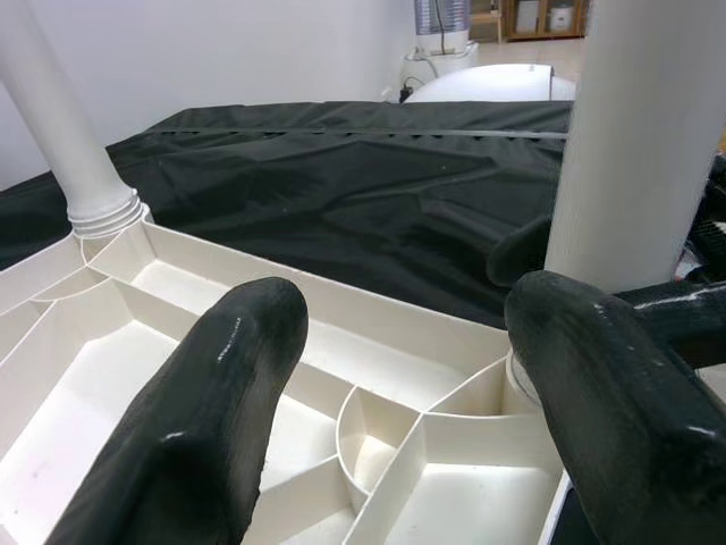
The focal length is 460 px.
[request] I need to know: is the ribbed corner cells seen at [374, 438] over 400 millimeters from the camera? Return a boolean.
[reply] False
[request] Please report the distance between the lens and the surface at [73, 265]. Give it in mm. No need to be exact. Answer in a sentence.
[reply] The camera is 317 millimeters from the surface at [73, 265].
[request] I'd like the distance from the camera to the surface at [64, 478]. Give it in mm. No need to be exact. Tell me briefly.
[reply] Depth: 201 millimeters.
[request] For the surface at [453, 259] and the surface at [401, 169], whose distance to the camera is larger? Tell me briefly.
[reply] Probably the surface at [401, 169].
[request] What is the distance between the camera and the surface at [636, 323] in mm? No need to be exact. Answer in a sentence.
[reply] That's 70 millimeters.
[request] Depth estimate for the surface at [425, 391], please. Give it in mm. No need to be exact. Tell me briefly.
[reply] Roughly 206 millimeters.
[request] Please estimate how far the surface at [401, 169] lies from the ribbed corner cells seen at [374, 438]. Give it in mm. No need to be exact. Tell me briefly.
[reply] ~222 millimeters
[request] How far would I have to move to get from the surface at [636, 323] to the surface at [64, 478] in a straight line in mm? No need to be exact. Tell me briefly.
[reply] approx 234 millimeters
